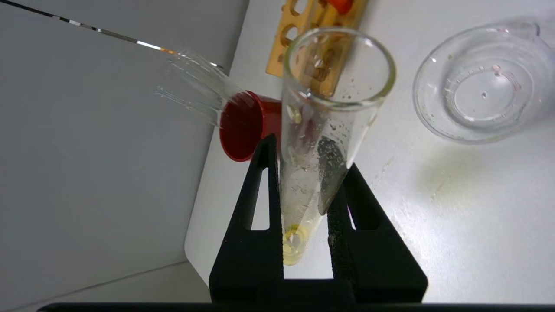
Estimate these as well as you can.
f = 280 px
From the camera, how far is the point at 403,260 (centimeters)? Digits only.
7.1
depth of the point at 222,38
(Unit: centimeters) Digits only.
46.4
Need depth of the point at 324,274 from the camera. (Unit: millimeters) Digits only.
349
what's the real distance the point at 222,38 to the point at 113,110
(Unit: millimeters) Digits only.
204
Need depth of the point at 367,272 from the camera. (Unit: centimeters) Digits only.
6.8
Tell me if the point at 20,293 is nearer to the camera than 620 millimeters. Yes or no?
yes
